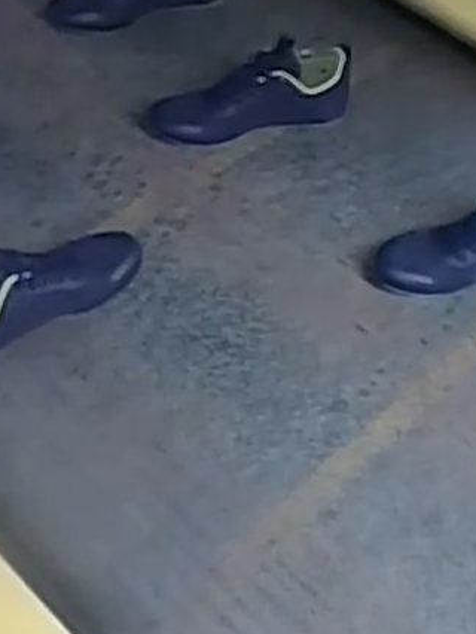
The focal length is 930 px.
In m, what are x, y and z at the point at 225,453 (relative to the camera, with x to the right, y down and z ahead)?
(-0.010, 0.116, 0.793)

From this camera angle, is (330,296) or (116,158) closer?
(330,296)

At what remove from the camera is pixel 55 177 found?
1.021m

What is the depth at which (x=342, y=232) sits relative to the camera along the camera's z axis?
3.151ft

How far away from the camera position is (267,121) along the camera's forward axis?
3.415 ft

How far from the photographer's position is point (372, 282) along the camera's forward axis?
90.9 centimetres

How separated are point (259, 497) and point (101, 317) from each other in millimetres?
245

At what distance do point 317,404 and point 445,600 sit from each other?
208 millimetres

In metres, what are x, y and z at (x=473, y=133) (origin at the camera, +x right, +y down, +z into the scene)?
(0.270, -0.210, 1.051)

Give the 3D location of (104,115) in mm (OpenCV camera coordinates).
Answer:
(-144, -221, 1065)

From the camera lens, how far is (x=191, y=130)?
1024 millimetres

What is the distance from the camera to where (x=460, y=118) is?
1066 mm

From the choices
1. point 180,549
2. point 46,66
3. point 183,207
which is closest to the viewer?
point 180,549

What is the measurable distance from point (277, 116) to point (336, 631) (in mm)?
575

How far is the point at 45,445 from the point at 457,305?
408 mm

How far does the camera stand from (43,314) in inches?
34.36

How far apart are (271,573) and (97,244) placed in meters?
0.362

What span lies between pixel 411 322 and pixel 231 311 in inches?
6.83

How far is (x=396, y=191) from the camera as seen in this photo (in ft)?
3.307

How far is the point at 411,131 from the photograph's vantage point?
41.54 inches

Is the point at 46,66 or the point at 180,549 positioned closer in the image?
the point at 180,549

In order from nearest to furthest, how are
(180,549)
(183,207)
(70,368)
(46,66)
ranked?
(180,549)
(70,368)
(183,207)
(46,66)

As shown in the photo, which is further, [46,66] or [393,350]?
[46,66]
